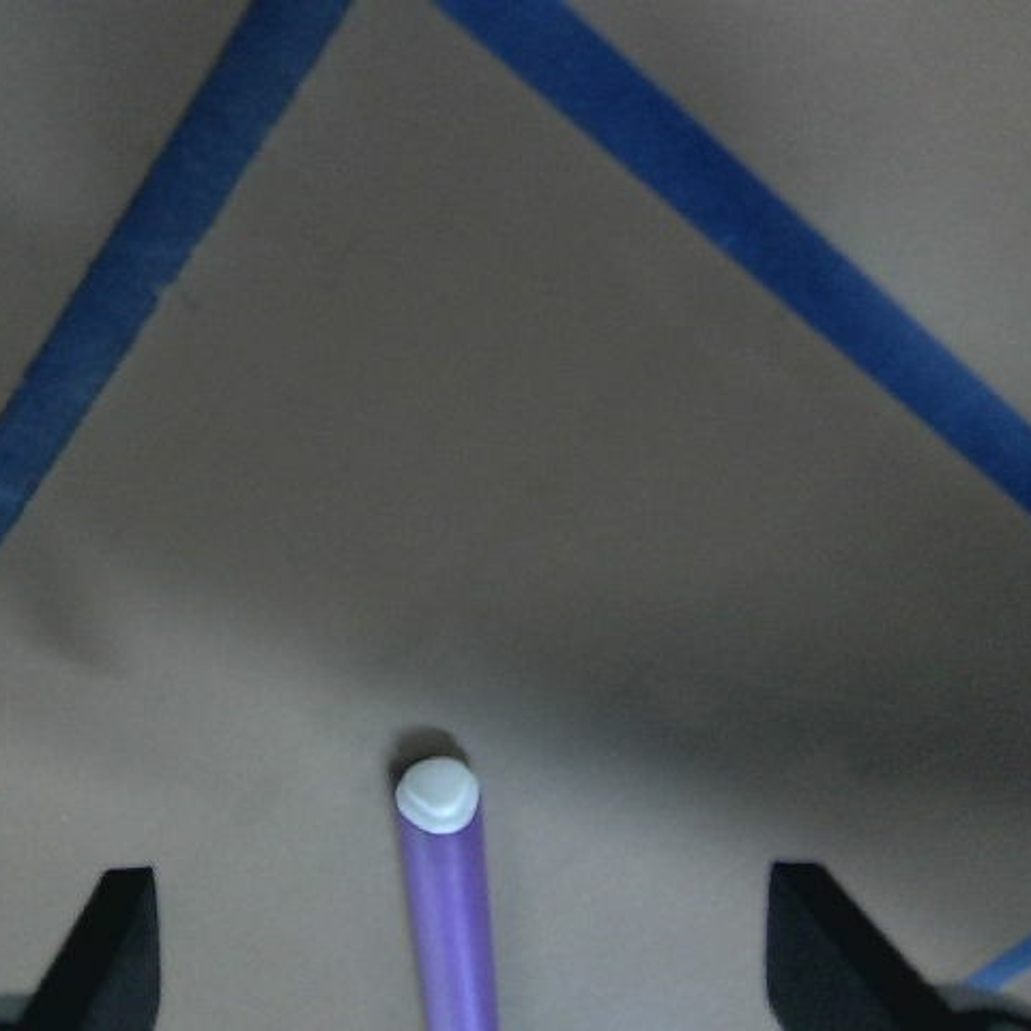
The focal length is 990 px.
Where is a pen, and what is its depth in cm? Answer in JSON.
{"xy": [443, 913], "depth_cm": 19.5}
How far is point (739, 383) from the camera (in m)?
0.15
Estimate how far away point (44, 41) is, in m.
0.12
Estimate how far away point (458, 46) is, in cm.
12.6
